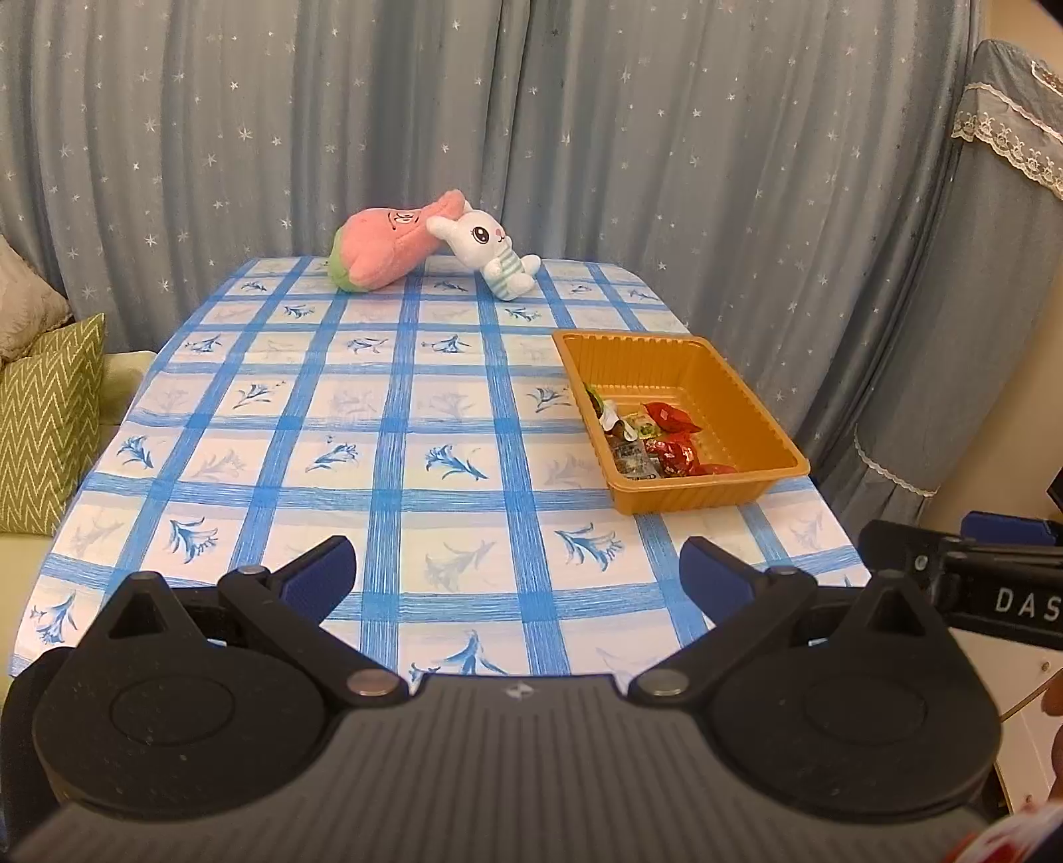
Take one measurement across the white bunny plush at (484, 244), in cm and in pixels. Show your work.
Actual size ≈ 15.5 cm
Edge pixels: (458, 219), (530, 289)
Size in the image = √((530 − 458)² + (289 − 219)²) = 100 px
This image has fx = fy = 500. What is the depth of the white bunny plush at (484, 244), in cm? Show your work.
Distance from the camera = focal length × actual size ÷ size in the image = 500 × 15.5 ÷ 100 = 77.5 cm
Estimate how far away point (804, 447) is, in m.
1.49
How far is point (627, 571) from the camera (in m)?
0.39
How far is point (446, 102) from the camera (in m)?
0.75
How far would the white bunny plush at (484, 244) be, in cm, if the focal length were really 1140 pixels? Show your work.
Distance from the camera = focal length × actual size ÷ size in the image = 1140 × 15.5 ÷ 100 = 176.7 cm
